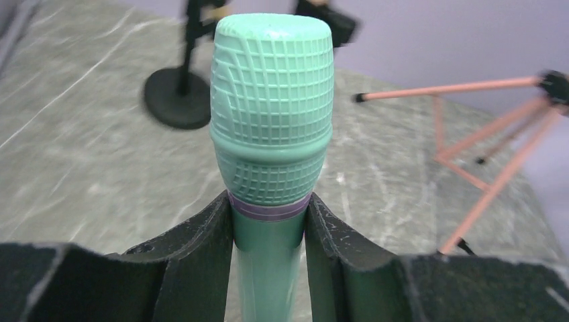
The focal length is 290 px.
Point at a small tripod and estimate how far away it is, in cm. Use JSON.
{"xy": [544, 110], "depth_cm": 42.6}
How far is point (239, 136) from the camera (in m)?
0.092
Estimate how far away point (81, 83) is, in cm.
40.9
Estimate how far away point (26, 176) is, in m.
0.333
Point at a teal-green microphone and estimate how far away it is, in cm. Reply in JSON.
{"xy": [273, 57], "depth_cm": 8.0}
